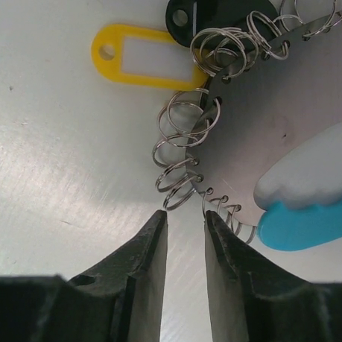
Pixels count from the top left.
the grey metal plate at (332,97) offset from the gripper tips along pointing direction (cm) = 5
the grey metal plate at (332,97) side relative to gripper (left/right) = right
